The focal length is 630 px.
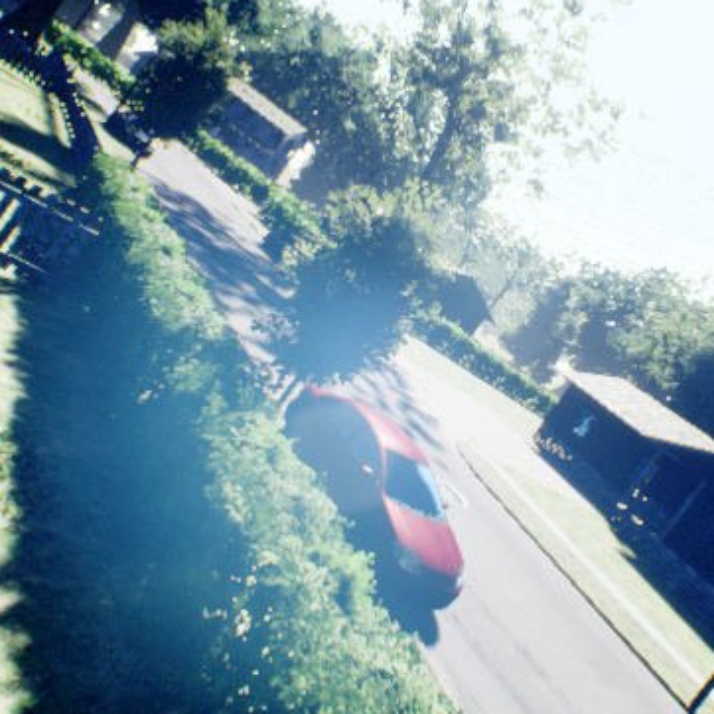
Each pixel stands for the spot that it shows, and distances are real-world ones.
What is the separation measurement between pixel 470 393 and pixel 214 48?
23880mm

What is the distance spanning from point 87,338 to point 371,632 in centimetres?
728

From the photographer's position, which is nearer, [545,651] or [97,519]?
[97,519]

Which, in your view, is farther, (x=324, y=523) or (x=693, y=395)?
(x=693, y=395)

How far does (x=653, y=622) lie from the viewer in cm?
1873

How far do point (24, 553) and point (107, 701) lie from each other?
165 centimetres

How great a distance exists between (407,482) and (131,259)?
6060 millimetres

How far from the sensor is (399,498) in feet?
33.9

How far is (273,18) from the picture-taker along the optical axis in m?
51.3

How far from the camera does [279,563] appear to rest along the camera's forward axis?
5449 millimetres

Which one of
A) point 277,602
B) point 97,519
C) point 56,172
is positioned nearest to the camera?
point 277,602

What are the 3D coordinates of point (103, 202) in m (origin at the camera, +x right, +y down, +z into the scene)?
(-5.44, -3.47, 14.65)

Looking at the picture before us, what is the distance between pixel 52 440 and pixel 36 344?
245cm

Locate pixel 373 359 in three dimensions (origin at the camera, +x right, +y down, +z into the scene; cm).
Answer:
(38, 3, 1150)

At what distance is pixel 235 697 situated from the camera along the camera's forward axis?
494 cm

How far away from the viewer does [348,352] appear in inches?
433

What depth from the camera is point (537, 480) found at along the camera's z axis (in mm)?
27393

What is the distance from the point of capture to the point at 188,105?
25.9 metres

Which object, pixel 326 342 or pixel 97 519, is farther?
pixel 326 342

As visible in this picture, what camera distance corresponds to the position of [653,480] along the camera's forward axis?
1308 inches

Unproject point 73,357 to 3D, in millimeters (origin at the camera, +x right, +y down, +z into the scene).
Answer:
(-4232, -33, 10460)

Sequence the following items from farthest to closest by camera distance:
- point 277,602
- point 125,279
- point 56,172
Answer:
1. point 56,172
2. point 125,279
3. point 277,602

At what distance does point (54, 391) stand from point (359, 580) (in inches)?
222
